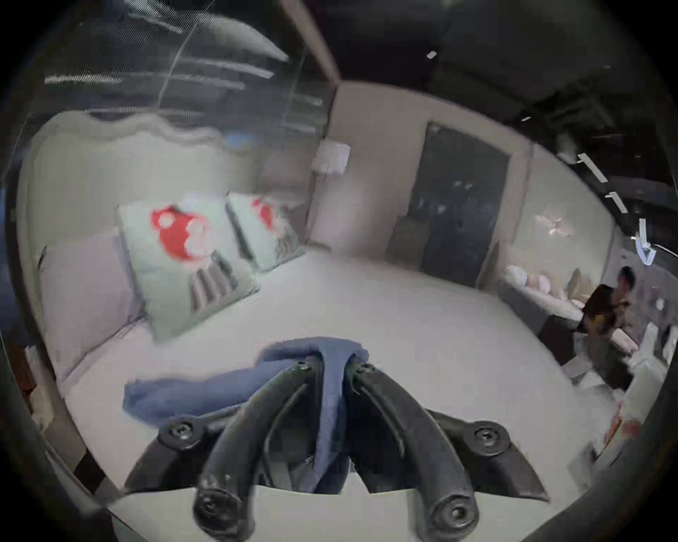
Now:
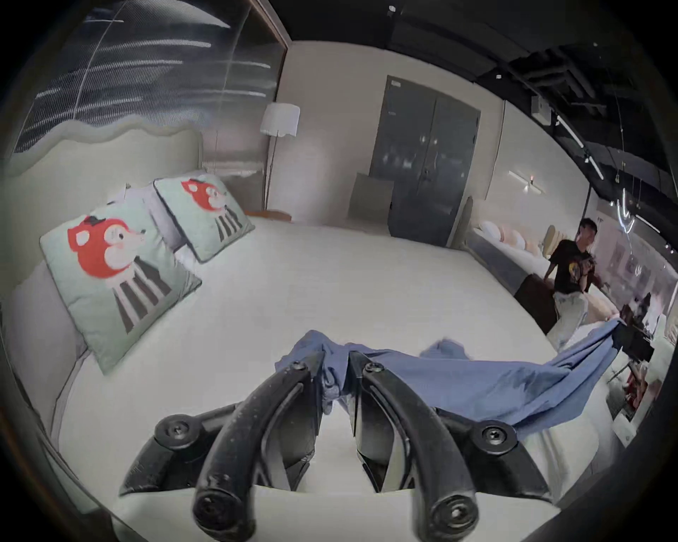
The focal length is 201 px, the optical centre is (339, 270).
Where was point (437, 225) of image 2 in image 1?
[466, 269]
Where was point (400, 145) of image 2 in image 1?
[436, 189]
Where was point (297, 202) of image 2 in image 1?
[339, 237]
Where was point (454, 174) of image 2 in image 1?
[484, 219]
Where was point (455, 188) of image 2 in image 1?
[484, 233]
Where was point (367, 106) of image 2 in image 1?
[407, 151]
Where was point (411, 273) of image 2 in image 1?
[441, 304]
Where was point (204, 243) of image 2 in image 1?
[264, 256]
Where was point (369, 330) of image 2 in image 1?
[405, 341]
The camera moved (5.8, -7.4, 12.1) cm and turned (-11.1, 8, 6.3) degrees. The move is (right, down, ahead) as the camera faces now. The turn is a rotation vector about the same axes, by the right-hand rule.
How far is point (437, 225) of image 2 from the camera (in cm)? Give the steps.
Match in image 1: (466, 269)
Lens distortion: too large to triangulate
Estimated depth ≈ 275.7 cm
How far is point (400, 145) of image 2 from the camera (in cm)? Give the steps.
Match in image 1: (436, 189)
Lens distortion: too large to triangulate
Estimated depth ≈ 222.4 cm
